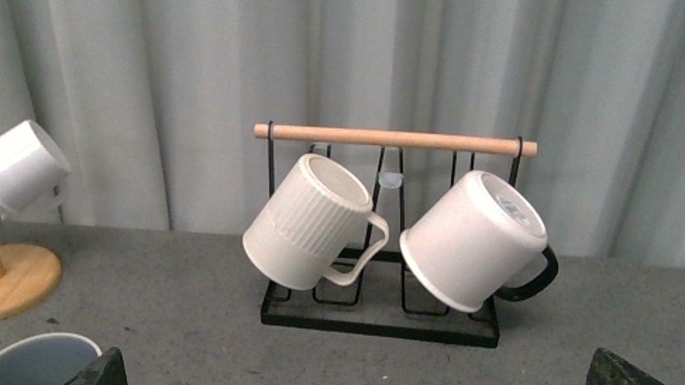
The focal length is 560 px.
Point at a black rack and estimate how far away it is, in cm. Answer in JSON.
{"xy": [388, 303], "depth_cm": 56.9}
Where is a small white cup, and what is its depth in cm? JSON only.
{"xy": [322, 205], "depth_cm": 45.4}
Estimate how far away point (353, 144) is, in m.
0.514
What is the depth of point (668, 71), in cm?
56.9
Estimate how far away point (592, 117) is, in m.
0.594
